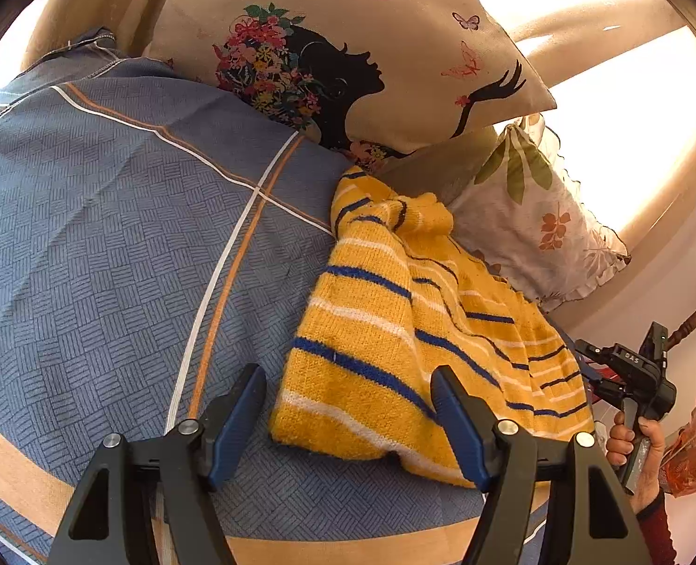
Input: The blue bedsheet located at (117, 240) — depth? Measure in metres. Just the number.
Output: 0.102
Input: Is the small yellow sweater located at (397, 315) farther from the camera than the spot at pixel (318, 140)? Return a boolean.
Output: false
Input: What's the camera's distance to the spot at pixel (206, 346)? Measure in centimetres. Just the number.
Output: 10.8
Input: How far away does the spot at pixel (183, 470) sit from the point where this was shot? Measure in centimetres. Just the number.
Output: 5.1
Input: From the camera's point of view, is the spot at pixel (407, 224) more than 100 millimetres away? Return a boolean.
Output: true
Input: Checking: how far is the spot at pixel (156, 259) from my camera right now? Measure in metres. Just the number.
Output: 0.113
